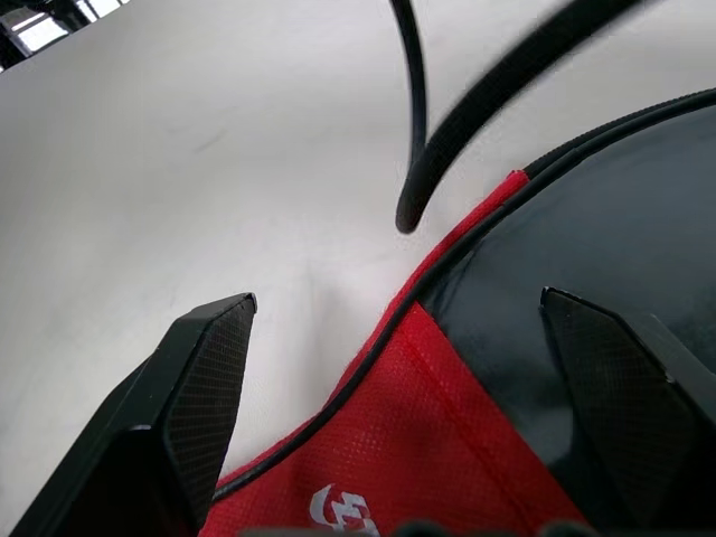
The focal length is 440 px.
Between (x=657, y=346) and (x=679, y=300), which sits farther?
(x=679, y=300)

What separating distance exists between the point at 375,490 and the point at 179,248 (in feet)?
0.379

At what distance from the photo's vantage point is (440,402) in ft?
0.330

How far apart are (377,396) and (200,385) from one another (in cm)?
4.9

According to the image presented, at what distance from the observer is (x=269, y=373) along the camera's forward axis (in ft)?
0.417

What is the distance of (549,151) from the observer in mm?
124

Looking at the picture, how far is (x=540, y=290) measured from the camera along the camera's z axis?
0.364ft

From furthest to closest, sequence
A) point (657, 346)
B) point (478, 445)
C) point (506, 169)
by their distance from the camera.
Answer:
1. point (506, 169)
2. point (478, 445)
3. point (657, 346)

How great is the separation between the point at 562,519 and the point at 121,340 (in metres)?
0.140

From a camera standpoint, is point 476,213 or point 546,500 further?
point 476,213

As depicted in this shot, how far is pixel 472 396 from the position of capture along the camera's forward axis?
0.323ft

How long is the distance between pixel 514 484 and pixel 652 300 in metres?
0.054

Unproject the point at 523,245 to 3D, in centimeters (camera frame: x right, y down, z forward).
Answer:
(4.6, -0.6, 11.8)

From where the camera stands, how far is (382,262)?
13.6 centimetres

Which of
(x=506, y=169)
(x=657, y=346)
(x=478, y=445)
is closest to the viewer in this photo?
(x=657, y=346)

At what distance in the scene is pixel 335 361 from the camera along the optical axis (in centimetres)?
12.3

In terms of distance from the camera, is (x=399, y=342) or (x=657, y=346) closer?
(x=657, y=346)

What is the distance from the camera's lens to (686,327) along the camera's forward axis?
9.8 centimetres

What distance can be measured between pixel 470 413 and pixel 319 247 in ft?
0.241

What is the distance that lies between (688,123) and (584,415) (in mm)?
91

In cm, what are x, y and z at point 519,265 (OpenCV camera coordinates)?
(4.4, -0.1, 11.6)

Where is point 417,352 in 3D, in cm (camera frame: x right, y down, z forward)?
(1.6, 2.0, 10.7)

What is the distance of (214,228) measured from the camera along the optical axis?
170mm
